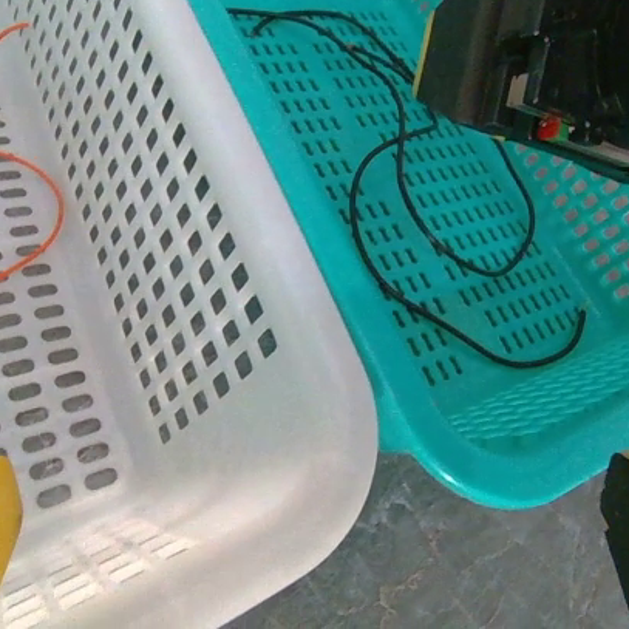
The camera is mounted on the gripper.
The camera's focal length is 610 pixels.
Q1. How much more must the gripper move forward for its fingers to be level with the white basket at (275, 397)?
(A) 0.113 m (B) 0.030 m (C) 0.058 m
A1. (C)

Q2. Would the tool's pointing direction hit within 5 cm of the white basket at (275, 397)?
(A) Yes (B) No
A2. (A)

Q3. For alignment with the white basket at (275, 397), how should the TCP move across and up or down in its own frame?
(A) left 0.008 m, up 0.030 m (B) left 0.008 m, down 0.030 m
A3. (B)

